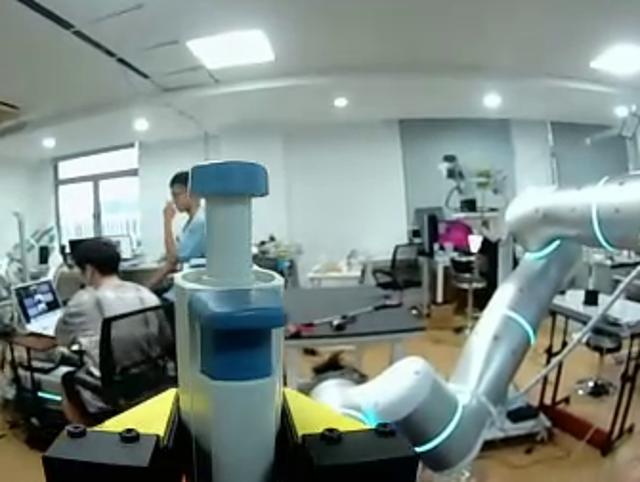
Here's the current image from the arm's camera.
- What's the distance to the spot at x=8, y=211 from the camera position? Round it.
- The distance between the lens and the spot at x=8, y=211 is 449 centimeters.
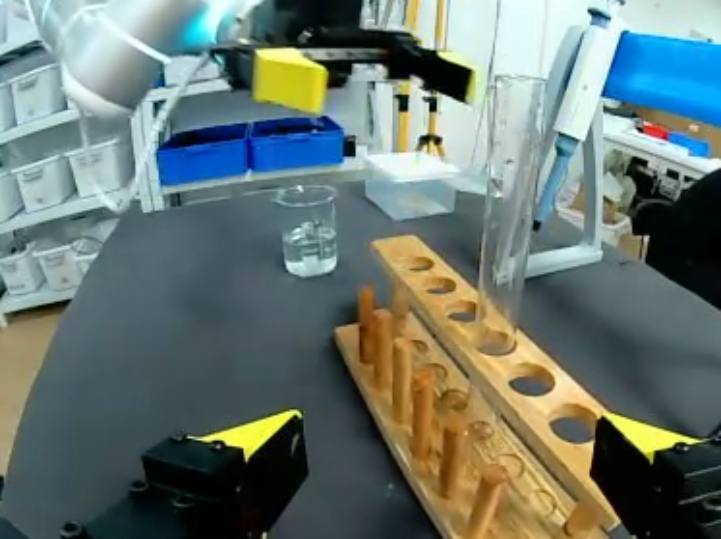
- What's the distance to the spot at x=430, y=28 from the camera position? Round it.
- The distance between the lens and the spot at x=430, y=28 is 209 centimeters.
